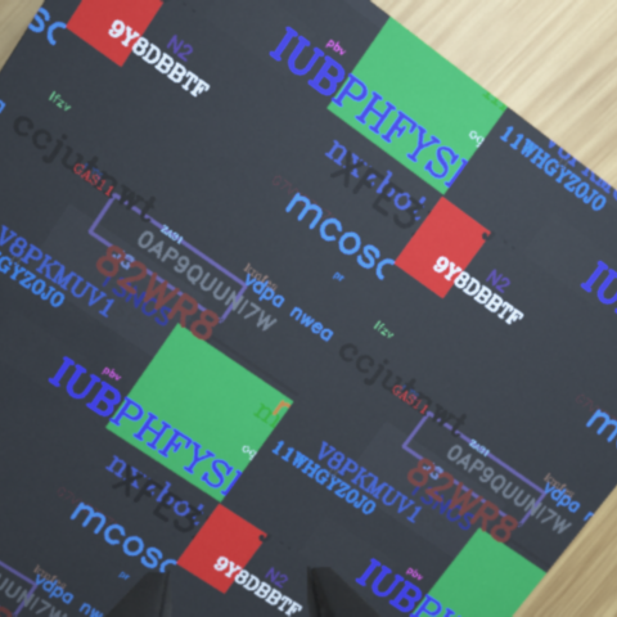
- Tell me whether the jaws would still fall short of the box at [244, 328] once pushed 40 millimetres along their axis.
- Yes
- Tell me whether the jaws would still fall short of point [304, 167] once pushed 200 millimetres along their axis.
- No
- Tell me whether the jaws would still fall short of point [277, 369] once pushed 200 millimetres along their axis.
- No
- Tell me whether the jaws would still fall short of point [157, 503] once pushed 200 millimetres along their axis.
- No
